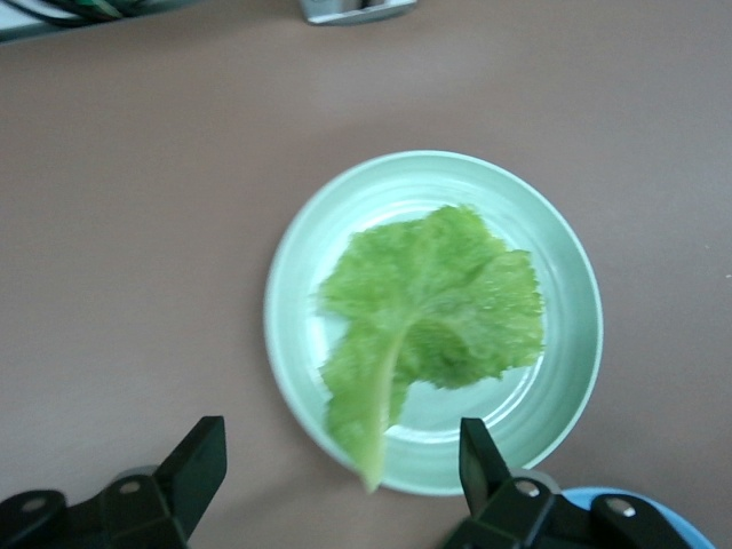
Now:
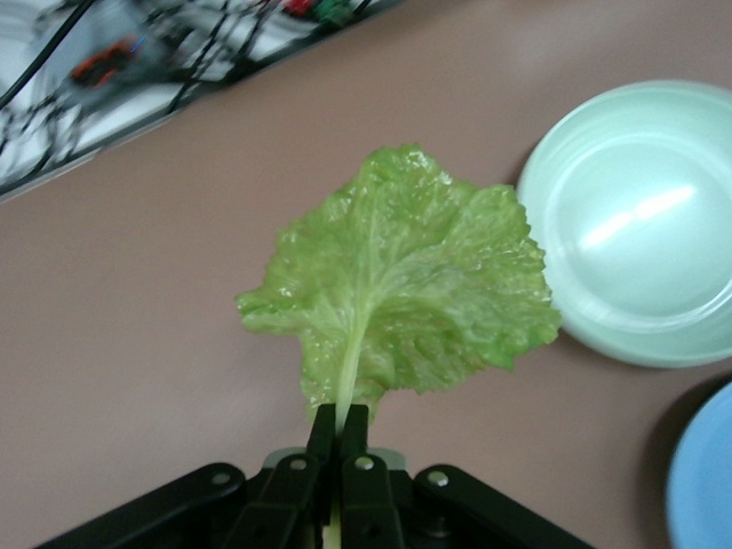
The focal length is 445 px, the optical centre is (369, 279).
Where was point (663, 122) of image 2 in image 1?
[464, 195]
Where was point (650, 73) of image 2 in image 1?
[458, 140]
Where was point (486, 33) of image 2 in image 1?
[285, 61]
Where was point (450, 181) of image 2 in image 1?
moved
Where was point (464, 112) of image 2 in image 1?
[243, 148]
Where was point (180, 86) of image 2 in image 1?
out of view
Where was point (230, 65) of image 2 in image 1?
out of view
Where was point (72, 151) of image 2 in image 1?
out of view
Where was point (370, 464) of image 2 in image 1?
on the gripper
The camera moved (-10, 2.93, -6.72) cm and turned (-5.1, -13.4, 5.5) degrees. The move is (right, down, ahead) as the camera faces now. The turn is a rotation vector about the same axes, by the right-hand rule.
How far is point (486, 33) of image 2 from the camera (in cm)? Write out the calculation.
Match in image 1: (285, 61)
Lens distortion: small
With the camera's turn undone = (285, 61) rotated by (5.1, 13.4, -5.5) degrees = (366, 20)
Disparity in x = 366 − 486 = -120 px
Pixels from centre = 366 − 369 = -3 px
Depth = (focal length × move right − pixels from centre × move ahead) ÷ disparity = (445 × (-10) − (-3) × (-6.72)) ÷ (-120) = (-4450 − 20.16) ÷ (-120) = -4470.16 ÷ (-120) = 37.3 cm
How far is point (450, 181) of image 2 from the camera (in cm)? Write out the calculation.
Match in image 1: it moved, so can't triangulate
Estimated depth ≈ 17.5 cm
